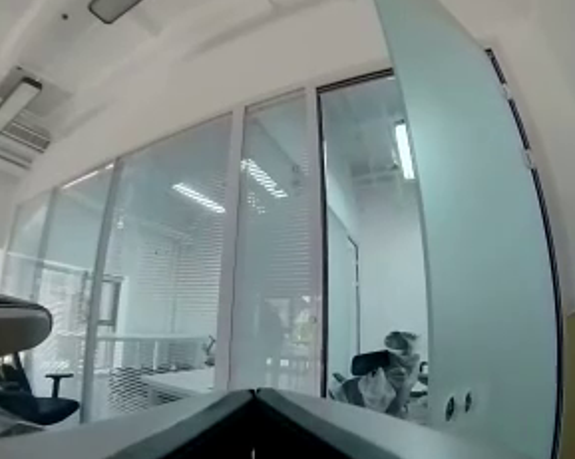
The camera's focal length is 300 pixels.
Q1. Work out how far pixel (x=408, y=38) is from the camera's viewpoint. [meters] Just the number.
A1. 0.61

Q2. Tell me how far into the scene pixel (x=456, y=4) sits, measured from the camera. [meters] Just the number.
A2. 1.22

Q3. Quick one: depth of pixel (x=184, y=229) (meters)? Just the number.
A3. 1.54

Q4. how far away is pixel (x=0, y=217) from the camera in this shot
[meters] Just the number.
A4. 2.86

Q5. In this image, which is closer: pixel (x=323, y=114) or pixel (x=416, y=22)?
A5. pixel (x=416, y=22)

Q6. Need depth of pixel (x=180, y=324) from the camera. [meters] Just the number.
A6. 1.38

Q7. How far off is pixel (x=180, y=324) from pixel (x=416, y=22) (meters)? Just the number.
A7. 1.51

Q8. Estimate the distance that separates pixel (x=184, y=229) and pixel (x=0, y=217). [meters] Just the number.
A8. 3.31

